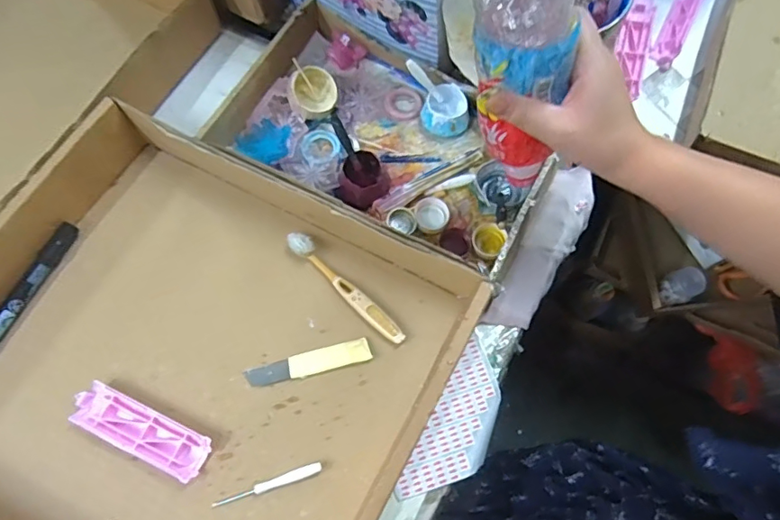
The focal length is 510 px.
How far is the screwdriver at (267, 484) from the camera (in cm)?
39.0
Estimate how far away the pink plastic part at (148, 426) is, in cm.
40.2
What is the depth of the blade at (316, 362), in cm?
42.3
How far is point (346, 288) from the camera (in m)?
0.443
